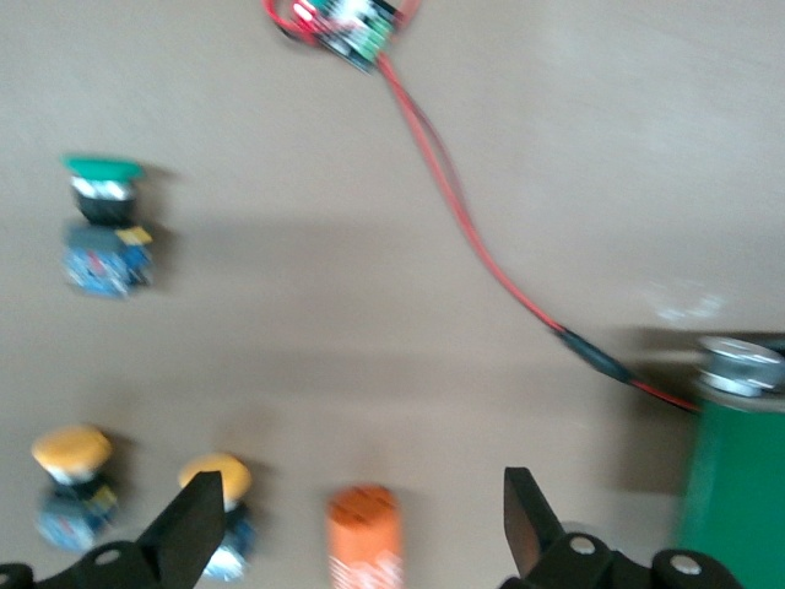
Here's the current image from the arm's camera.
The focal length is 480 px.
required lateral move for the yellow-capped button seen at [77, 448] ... Left
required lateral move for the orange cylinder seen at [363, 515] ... Left
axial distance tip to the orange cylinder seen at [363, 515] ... 13.2 centimetres
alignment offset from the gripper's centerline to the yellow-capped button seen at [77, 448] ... Left by 20.4 centimetres, down by 5.1 centimetres
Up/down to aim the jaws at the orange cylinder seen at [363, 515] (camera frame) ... Down
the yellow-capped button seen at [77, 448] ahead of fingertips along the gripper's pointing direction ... 14.7 centimetres
